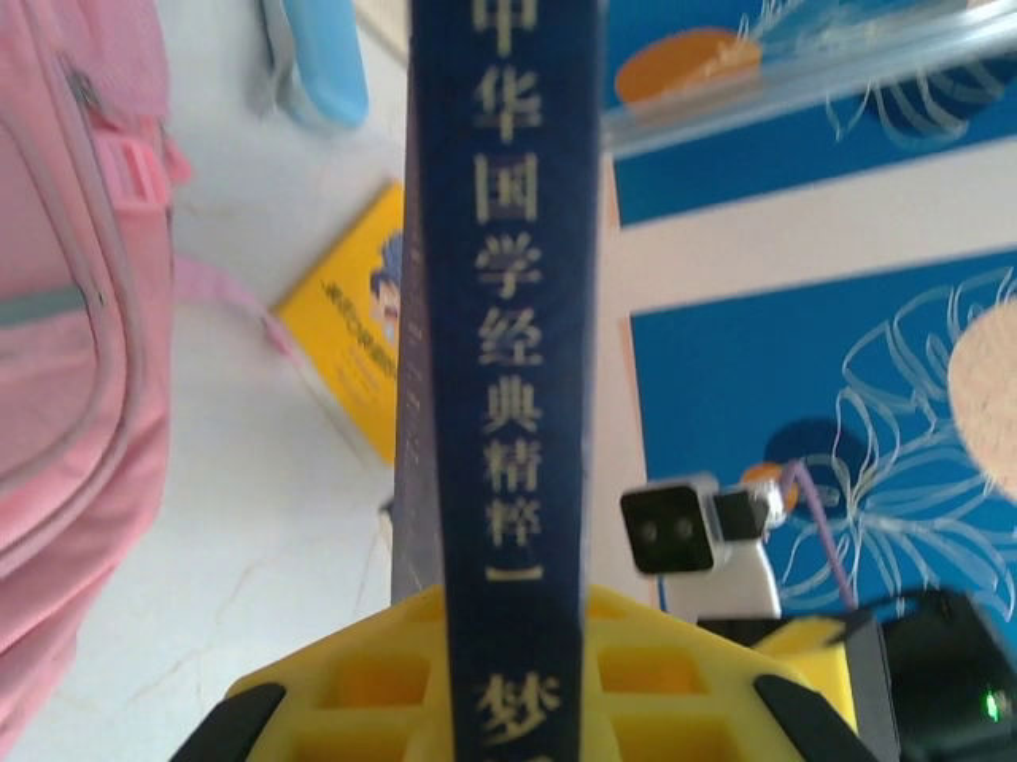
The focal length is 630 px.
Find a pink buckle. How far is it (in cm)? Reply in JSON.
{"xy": [139, 186], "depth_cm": 27.4}
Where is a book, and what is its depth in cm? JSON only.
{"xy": [340, 313], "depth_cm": 44.8}
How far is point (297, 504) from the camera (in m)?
0.399
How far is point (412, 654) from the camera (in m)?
0.069
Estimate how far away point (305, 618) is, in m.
0.392
